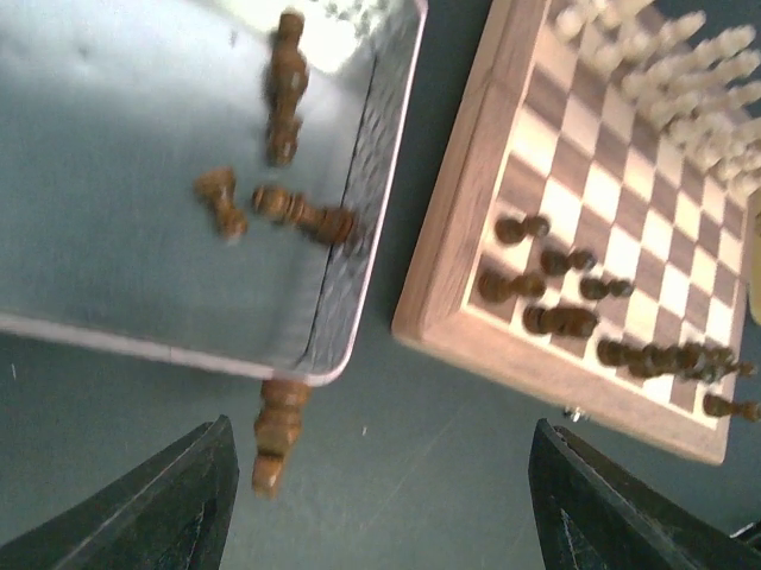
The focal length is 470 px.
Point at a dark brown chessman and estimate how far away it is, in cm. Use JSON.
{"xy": [328, 225], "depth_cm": 20.2}
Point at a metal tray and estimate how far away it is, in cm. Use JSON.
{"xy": [131, 97], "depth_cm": 18.2}
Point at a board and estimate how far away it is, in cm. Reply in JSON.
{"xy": [548, 141], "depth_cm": 26.5}
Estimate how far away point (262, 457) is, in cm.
14.9
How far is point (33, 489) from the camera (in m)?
0.162
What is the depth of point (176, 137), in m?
0.189
